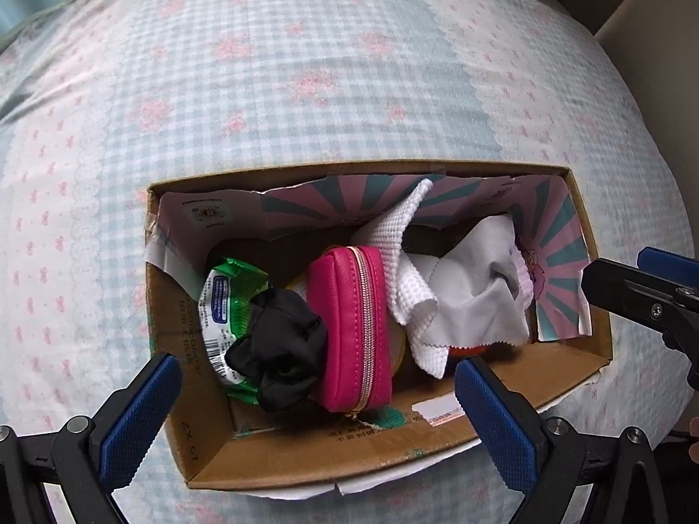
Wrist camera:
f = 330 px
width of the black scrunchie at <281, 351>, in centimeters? 5.4 centimeters
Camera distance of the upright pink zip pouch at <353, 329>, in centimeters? 17.3 centimeters
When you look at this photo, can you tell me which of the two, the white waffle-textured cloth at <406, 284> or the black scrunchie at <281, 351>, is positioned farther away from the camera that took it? the white waffle-textured cloth
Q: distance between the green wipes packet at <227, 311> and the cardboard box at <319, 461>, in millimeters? 109 millimeters
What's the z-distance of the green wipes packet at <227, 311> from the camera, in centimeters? 20.3 centimeters
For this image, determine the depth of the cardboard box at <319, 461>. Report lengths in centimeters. 15.7 centimeters
